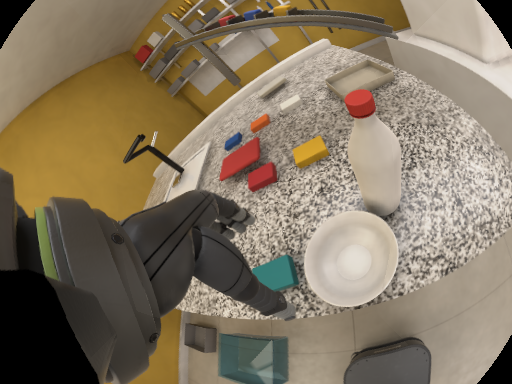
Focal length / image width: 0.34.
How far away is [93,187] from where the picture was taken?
129.7 centimetres

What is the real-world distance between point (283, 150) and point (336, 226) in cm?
33.2

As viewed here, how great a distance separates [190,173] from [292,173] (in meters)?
0.703

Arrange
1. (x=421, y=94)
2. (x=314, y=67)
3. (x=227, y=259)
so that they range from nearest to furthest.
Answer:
(x=227, y=259)
(x=421, y=94)
(x=314, y=67)

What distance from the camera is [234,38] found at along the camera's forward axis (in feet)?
7.398

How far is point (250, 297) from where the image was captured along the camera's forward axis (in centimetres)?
8.2

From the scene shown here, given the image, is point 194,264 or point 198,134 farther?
point 198,134

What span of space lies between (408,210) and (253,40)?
3.499 m

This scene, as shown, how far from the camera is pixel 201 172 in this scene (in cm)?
85.8

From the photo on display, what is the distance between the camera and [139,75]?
2262 millimetres

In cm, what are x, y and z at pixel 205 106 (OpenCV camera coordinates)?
(-109.9, -186.0, 342.5)

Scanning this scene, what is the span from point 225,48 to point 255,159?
3.230 meters

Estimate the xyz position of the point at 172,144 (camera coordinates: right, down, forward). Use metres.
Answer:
(-1.321, -0.751, 2.510)

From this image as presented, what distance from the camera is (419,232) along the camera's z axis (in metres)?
0.198

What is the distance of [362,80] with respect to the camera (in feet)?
1.518

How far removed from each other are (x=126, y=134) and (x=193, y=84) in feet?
6.240

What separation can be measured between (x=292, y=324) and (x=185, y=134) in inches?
121.73

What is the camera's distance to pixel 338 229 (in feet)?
0.928

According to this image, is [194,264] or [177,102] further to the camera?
[177,102]

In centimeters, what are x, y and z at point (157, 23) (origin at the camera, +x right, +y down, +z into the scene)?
(-184.7, -315.9, 183.5)

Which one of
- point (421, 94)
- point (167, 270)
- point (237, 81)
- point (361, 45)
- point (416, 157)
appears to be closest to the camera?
point (167, 270)

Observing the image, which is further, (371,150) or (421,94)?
(421,94)

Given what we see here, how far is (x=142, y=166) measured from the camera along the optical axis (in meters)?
1.933
